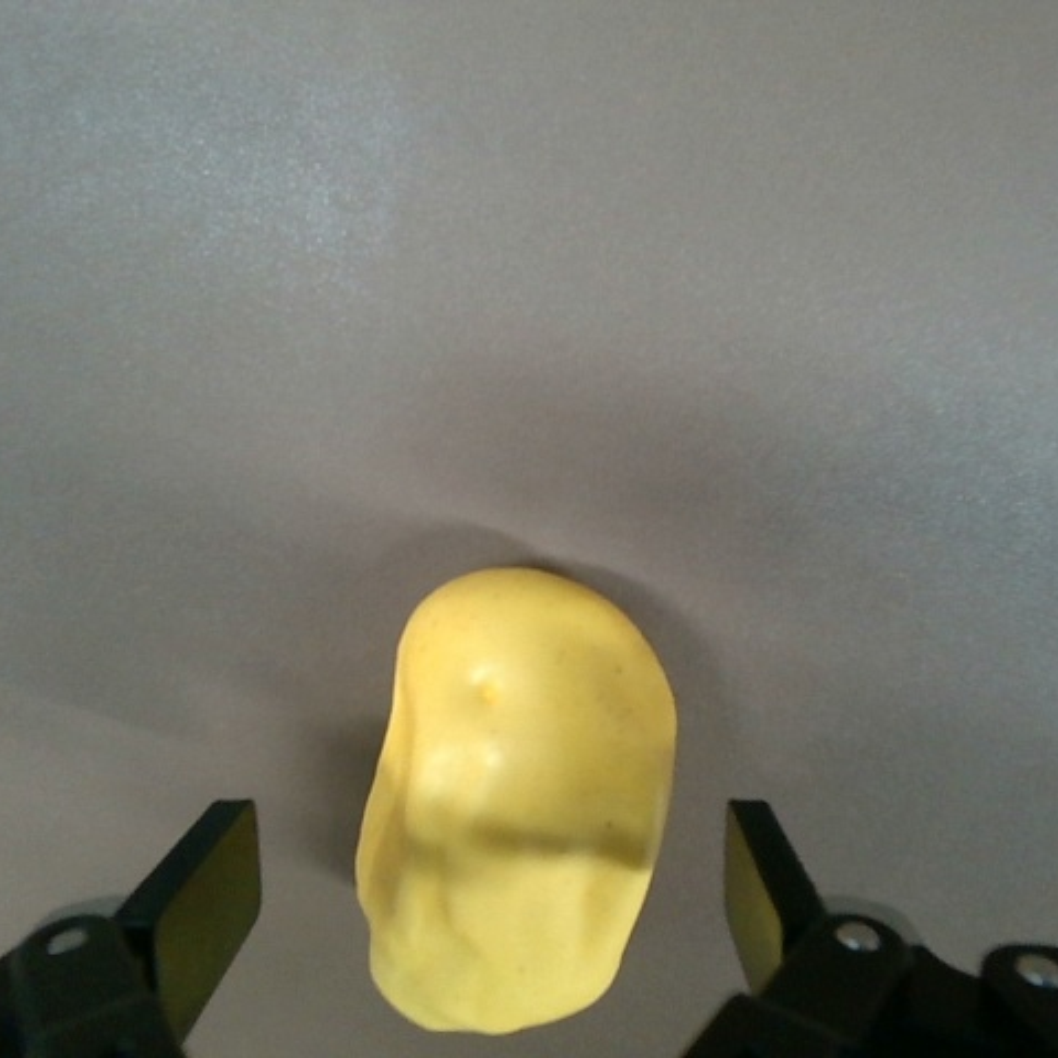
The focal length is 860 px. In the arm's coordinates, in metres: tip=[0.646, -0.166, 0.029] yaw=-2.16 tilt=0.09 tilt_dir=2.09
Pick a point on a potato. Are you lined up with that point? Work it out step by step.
Potato: at (516, 829)
Where the gripper would land: (493, 861)
Gap right in the picture ≈ 0.007 m
Gap up in the picture ≈ 0.019 m
Picture right, in the arm's axes = (cos(yaw), sin(yaw)) = (cos(-2.16), sin(-2.16)) = (-0.556, -0.831)
Picture up, in the arm's axes = (-sin(yaw), cos(yaw)) = (0.831, -0.556)
Move = gap right × picture right + gap up × picture up = 0.007 × (-0.556, -0.831) + 0.019 × (0.831, -0.556) = (0.012, -0.016) m
Target = tip + move = (0.646, -0.166) + (0.012, -0.016) = (0.658, -0.182) m
Length of the move = √(0.012² + (-0.016)²) = 0.02000 m
Lined up (within 0.02 m)? 0.02000 ≥ 0.02, so no
